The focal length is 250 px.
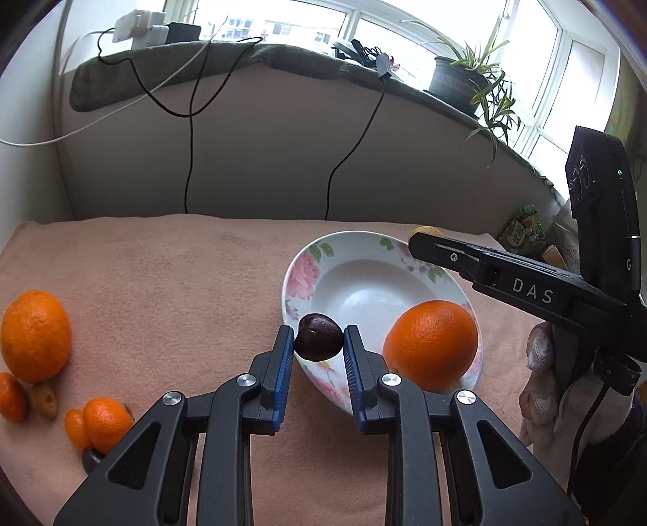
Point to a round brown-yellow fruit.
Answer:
(427, 231)

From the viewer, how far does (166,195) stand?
332 millimetres

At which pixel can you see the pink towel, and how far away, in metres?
(162, 283), 0.174 metres

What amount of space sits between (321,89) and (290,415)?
1.241 ft

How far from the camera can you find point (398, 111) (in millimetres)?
336

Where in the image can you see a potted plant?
(465, 77)

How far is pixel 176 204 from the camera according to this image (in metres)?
0.35

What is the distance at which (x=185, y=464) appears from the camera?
48 millimetres

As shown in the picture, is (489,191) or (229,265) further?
(489,191)

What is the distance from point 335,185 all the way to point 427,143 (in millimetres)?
197

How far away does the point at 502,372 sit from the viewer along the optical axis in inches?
7.64

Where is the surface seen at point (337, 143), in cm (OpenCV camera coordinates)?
(2.9, -19.6, 35.5)

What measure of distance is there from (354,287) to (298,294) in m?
0.06

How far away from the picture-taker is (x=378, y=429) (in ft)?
0.21

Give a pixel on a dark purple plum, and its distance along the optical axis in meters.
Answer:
(318,337), 0.111 meters

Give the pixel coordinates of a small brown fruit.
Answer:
(45, 401)

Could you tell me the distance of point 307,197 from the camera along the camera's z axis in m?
0.41

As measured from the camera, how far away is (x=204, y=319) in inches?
6.59

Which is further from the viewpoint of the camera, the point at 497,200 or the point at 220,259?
the point at 497,200

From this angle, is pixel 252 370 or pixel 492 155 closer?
pixel 252 370

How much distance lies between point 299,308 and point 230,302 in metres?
0.06

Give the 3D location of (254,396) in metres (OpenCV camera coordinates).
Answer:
(-0.021, 0.042, 0.073)
